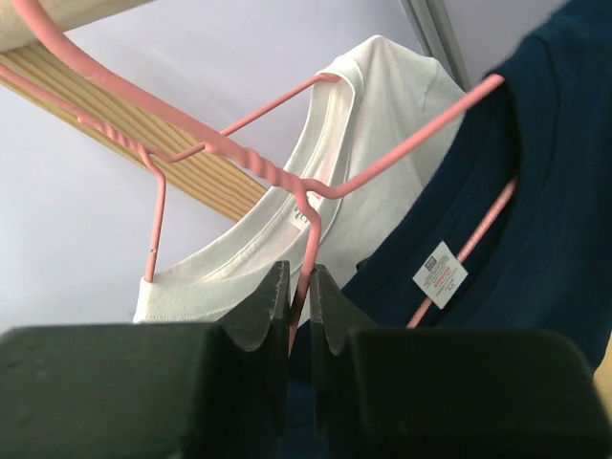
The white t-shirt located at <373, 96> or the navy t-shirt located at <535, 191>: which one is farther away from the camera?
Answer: white t-shirt
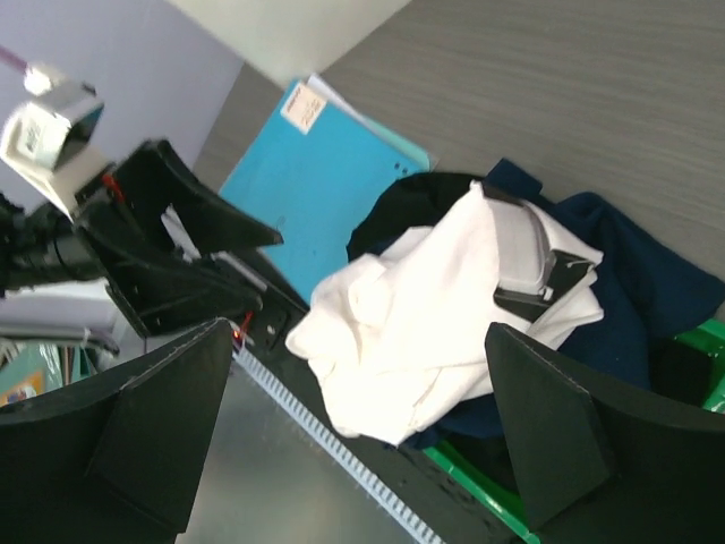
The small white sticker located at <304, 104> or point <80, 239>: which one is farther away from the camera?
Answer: small white sticker located at <304, 104>
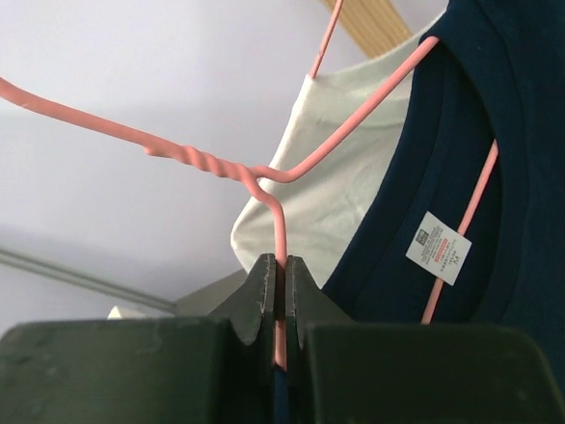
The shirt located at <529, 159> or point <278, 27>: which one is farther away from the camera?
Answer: point <278, 27>
